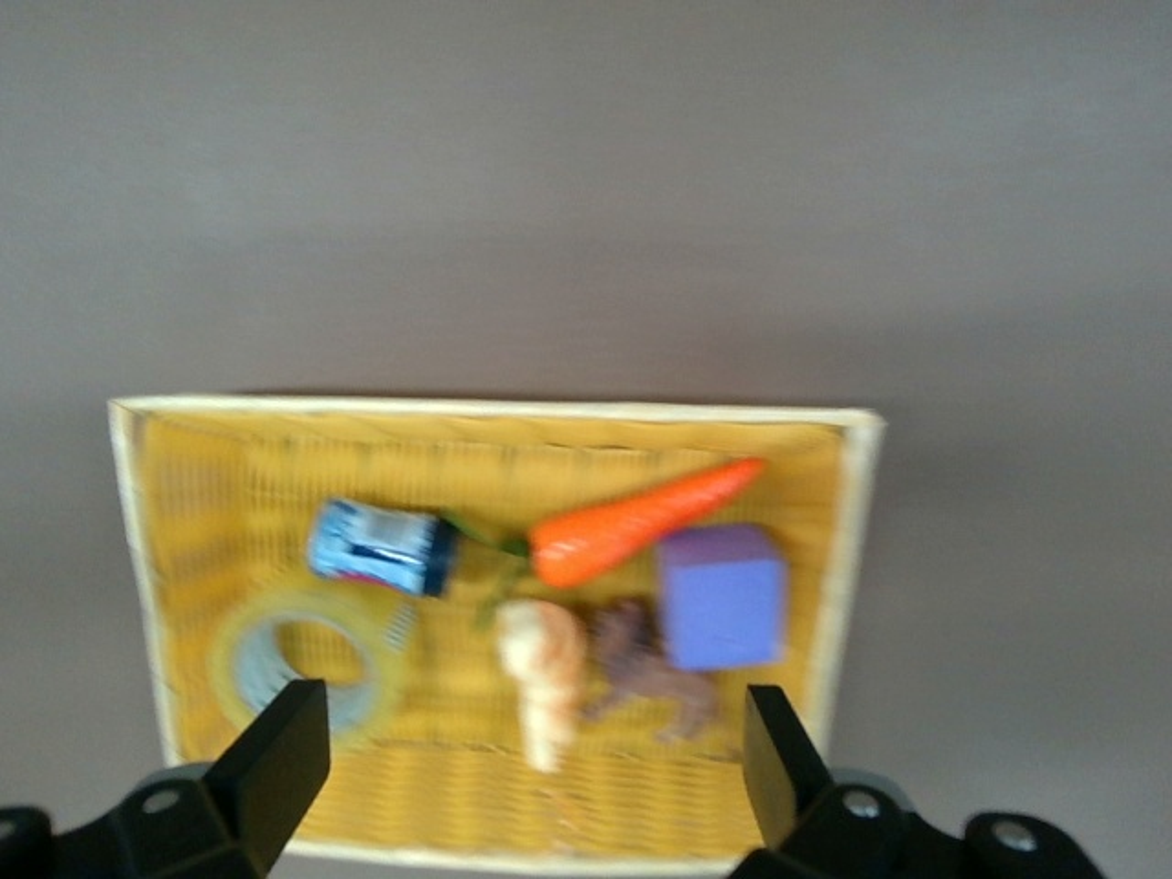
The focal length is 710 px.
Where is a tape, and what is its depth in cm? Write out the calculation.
Pixel: (356, 630)
Opposite edges: (215, 637), (405, 676)
Apparent span = sqrt((405 - 215)^2 + (676 - 637)^2) = 194 px
Real span: about 11.1 cm
Distance = focal length * real span / apparent span = 710 * 11.1 / 194 = 40.6 cm
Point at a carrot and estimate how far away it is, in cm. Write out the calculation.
Pixel: (579, 544)
Opposite edges: (531, 561), (728, 500)
Apparent span = sqrt((728 - 531)^2 + (561 - 500)^2) = 206 px
Real span: about 11.9 cm
Distance = focal length * real span / apparent span = 710 * 11.9 / 206 = 41.0 cm
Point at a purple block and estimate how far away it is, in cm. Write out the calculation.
Pixel: (722, 572)
Opposite edges: (721, 526), (726, 667)
Apparent span = sqrt((726 - 721)^2 + (667 - 526)^2) = 141 px
Real span: about 8.0 cm
Distance = focal length * real span / apparent span = 710 * 8.0 / 141 = 40.3 cm
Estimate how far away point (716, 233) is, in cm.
40.1
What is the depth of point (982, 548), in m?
0.449
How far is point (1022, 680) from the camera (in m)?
0.472
